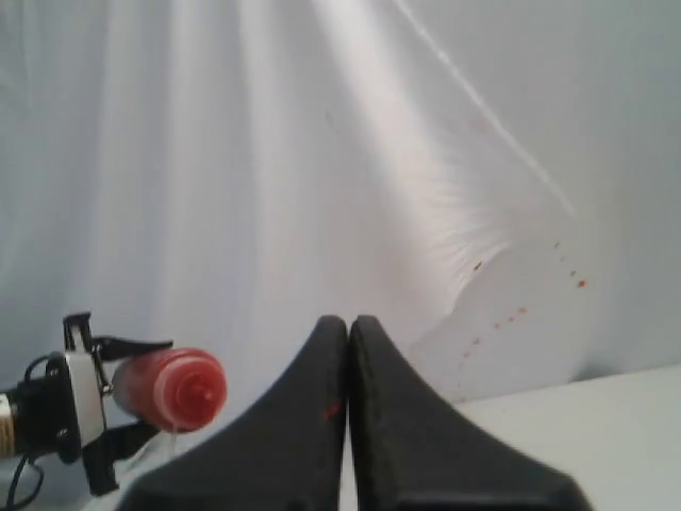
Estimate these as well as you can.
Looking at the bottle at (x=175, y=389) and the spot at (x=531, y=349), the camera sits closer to the bottle at (x=175, y=389).
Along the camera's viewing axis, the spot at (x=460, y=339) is 744 mm out.
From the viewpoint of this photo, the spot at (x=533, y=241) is 654 mm away.
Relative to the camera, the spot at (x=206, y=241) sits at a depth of 777 mm.
